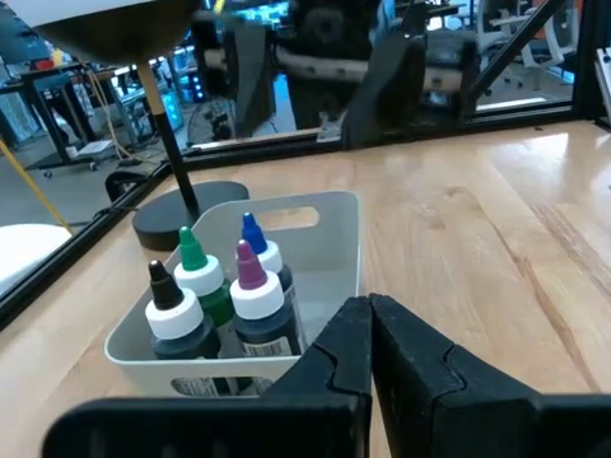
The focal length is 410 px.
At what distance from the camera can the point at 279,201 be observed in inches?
14.55

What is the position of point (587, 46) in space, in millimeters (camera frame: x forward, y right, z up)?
(598, 425, 275)

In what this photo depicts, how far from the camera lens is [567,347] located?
0.266 meters

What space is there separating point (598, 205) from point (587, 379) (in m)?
0.245

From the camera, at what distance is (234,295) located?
219 millimetres

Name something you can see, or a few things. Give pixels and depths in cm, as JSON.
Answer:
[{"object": "tray", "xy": [336, 255], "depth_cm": 38.3}]

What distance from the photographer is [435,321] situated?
1.022ft

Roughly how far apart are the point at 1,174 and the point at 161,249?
5.016 metres

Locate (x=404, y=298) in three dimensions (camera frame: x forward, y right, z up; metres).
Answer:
(0.343, 0.083, -0.058)

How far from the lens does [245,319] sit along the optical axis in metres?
0.225

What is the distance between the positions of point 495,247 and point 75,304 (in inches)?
16.63

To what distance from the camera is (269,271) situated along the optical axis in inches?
9.04

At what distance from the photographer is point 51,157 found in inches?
177.49

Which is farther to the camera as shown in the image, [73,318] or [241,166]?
[241,166]

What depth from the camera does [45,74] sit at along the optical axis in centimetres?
420.8

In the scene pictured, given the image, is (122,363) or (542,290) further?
(542,290)

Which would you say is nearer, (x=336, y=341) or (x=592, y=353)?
(x=336, y=341)

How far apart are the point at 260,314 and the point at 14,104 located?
6.056m
